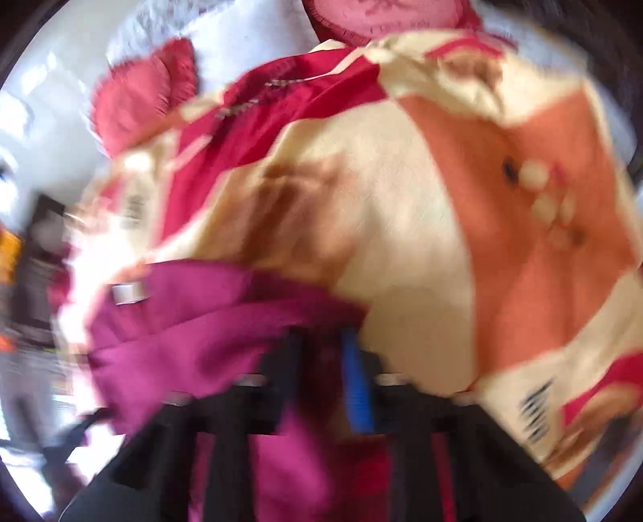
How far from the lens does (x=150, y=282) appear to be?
186 millimetres

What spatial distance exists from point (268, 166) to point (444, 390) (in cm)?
20.4

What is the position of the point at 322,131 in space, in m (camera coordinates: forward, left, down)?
(0.173, 0.000, -0.109)

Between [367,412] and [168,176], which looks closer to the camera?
[367,412]

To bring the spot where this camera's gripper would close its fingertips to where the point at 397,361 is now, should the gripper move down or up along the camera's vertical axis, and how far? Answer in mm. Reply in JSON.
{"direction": "down", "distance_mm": 21}

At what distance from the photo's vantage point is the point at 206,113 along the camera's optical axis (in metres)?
0.29

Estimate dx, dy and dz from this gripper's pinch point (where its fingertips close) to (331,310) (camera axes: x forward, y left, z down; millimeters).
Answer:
(3, -4, -15)

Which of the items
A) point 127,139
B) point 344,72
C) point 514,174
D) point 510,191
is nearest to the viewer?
point 510,191

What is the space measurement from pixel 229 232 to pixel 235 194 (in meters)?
0.03

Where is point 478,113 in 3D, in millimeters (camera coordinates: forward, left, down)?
(186, -167, -167)

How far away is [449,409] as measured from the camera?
2.47 inches

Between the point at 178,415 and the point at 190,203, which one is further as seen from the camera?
the point at 190,203

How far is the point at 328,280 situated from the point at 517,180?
20.4 centimetres

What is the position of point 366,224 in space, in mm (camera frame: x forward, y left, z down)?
(154, -28, -29)

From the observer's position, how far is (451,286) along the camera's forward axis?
14.2cm

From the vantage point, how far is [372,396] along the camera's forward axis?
74 mm

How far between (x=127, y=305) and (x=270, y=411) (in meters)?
0.22

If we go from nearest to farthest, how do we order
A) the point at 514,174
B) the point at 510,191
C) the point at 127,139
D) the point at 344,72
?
the point at 510,191, the point at 514,174, the point at 344,72, the point at 127,139

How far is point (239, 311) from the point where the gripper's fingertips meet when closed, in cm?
5.0

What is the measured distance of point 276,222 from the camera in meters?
0.16

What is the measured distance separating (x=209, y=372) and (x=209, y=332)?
28mm

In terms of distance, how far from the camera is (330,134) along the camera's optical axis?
17.0 centimetres

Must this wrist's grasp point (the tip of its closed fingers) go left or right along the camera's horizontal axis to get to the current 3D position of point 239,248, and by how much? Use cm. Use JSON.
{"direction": "left", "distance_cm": 5.8}

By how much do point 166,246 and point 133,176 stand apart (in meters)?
0.19

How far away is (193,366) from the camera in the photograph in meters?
0.14

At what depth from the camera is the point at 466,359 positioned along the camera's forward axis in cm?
14.2

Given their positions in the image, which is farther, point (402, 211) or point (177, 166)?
point (177, 166)
